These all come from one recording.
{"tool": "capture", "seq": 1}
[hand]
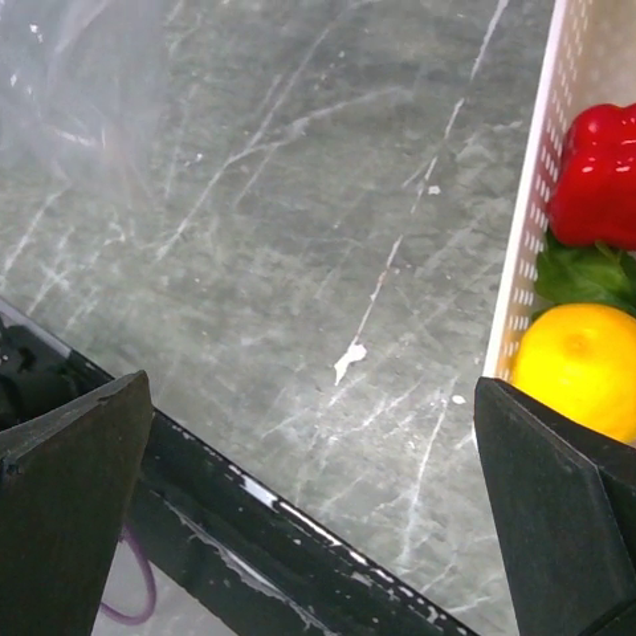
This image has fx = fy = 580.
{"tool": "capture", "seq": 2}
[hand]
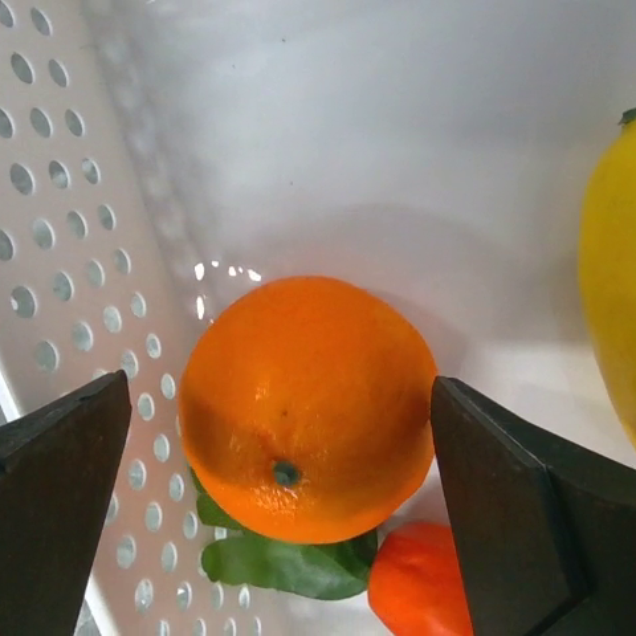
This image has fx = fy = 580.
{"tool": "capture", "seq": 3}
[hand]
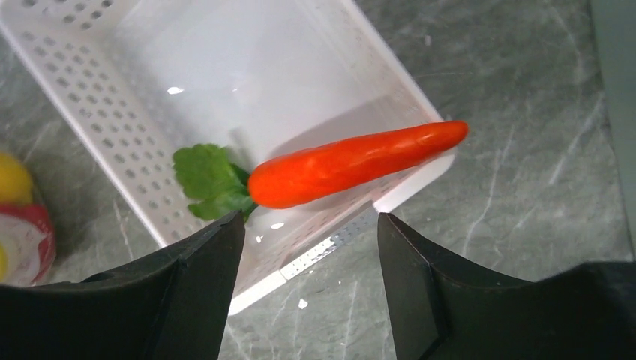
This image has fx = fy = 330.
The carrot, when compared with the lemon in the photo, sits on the right.
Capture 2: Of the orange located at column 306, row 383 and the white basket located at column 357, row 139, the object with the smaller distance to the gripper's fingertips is the orange.
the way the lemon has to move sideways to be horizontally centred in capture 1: left.
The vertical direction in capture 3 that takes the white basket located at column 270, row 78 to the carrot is down.
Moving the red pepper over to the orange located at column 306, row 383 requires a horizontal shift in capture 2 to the left.
